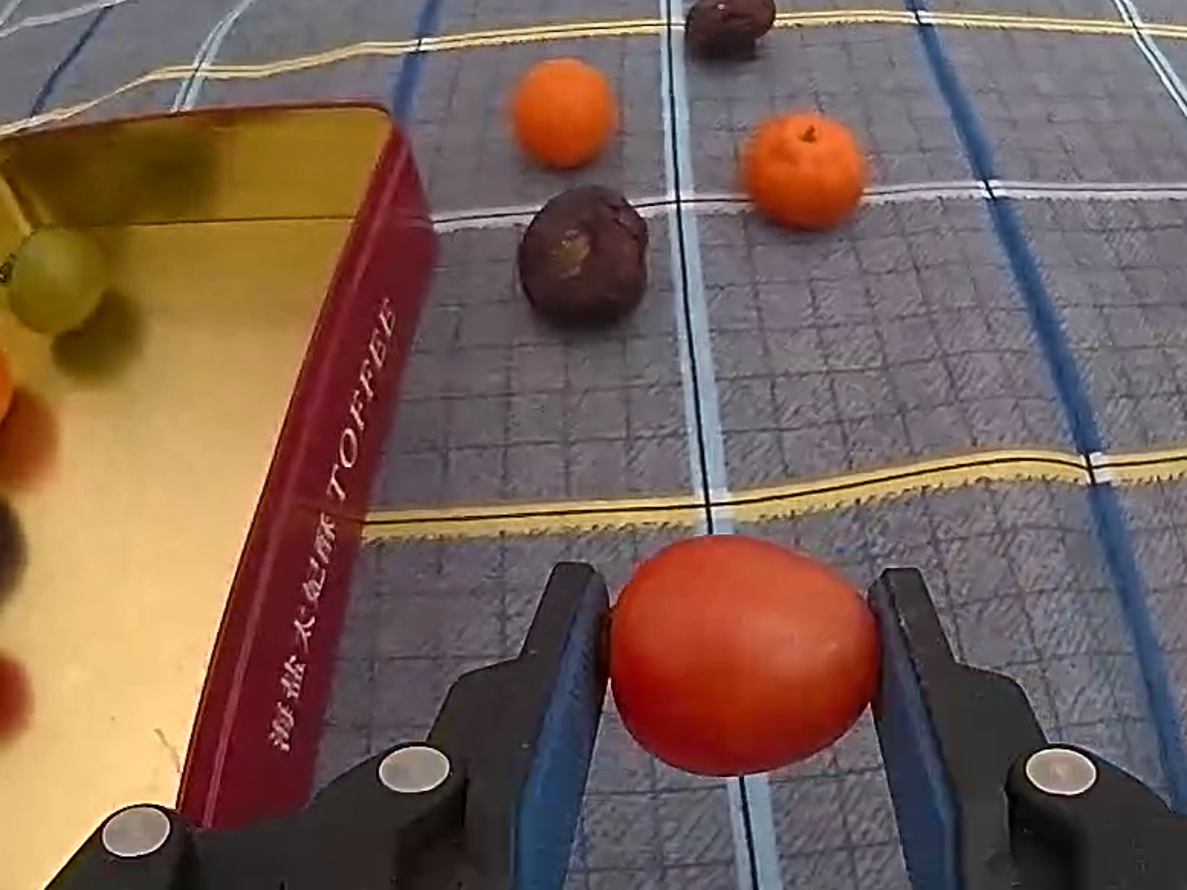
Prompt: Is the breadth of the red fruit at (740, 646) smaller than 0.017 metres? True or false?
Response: false

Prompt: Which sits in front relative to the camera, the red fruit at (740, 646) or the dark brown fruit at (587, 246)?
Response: the red fruit

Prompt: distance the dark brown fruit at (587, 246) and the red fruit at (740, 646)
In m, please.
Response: 0.172 metres

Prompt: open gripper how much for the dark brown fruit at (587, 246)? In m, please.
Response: 0.036 metres

